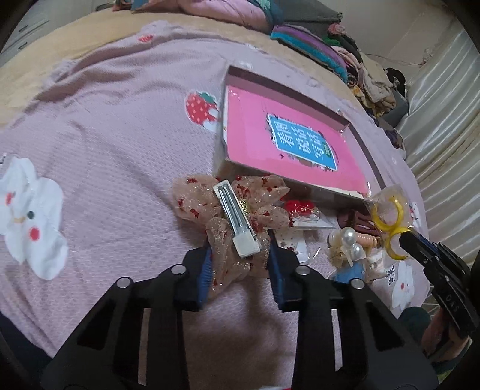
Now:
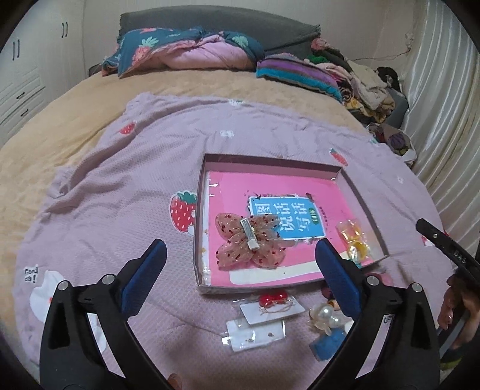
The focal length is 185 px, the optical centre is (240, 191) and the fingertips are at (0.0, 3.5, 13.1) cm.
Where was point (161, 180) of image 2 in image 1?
[178, 78]
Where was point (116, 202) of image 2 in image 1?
[121, 91]
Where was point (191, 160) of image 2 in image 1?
[211, 72]
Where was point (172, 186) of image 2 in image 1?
[189, 84]
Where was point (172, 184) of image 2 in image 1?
[190, 83]
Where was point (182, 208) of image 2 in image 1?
[199, 103]
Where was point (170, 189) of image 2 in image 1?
[188, 85]
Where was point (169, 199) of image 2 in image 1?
[186, 93]
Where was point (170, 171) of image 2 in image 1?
[189, 74]
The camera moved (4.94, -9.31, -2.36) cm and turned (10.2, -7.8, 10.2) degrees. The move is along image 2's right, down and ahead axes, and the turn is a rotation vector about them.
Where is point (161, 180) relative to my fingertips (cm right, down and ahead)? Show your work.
In image 1: (178, 78)
Lens distortion: too large to triangulate
Depth by eye ≈ 29.4 cm
Right of the camera ≈ -13.4 cm
Down from the camera ≈ -1.9 cm
From the fingertips = (right, down, depth) − fingertips = (-13.4, -1.9, 29.4) − (0.0, 3.5, 13.1) = (-13.4, -5.4, 16.3) cm
Between the fingers? no
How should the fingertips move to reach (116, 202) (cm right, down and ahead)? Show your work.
In image 1: (121, 91)
Lens distortion: too large to triangulate
Depth by eye ≈ 25.6 cm
Right of the camera ≈ -20.5 cm
Down from the camera ≈ 1.9 cm
From the fingertips = (right, down, depth) − fingertips = (-20.5, 1.9, 25.6) − (0.0, 3.5, 13.1) = (-20.5, -1.6, 12.5) cm
Between the fingers? no
